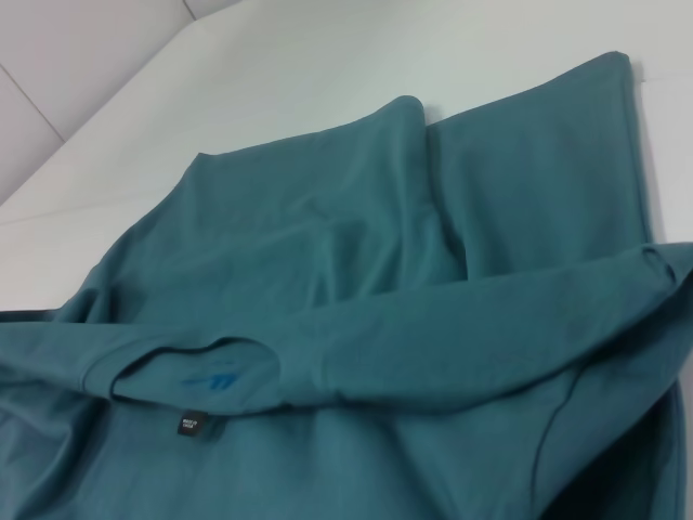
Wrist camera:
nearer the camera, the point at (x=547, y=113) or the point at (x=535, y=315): The point at (x=535, y=315)
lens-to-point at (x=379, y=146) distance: 20.7 inches
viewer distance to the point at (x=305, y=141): 24.2 inches
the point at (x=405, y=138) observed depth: 20.3 inches
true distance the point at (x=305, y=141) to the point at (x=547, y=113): 9.4 inches
